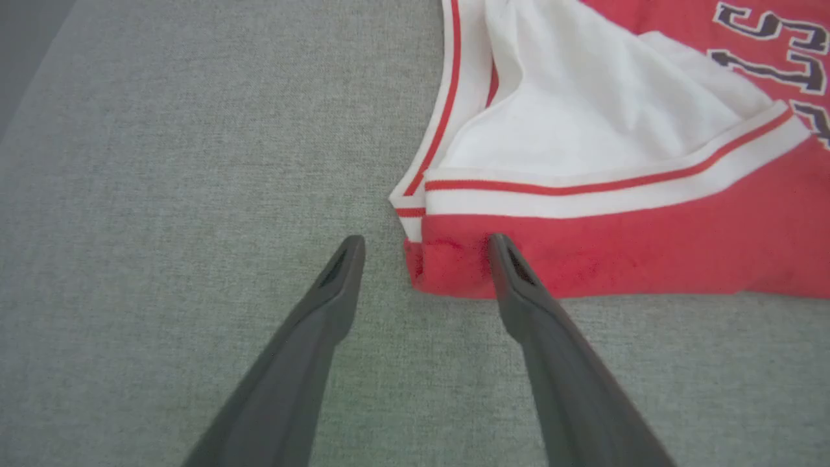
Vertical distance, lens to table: 13 cm
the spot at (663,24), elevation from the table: 0 cm
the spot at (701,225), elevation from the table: 0 cm
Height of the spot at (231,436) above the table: 7 cm
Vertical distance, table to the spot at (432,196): 2 cm
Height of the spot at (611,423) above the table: 7 cm
